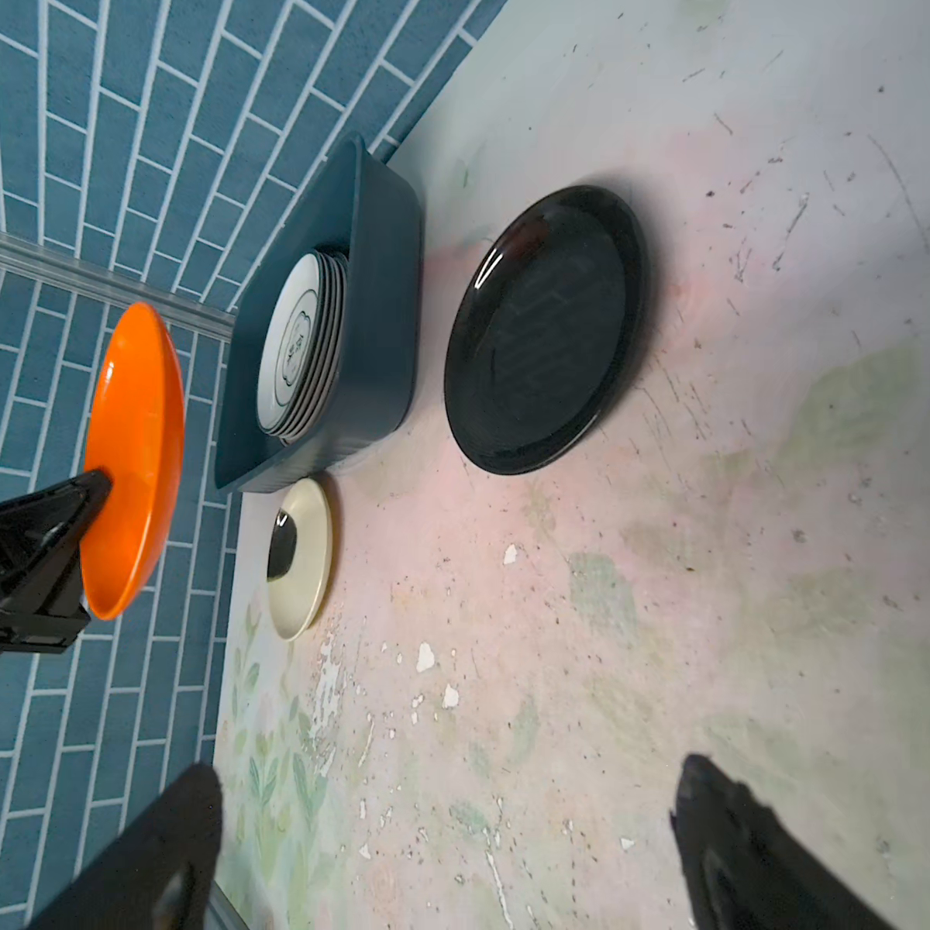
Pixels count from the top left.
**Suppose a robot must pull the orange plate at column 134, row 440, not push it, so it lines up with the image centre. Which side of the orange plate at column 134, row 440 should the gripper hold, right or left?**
right

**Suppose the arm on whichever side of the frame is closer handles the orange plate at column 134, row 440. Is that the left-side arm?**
yes

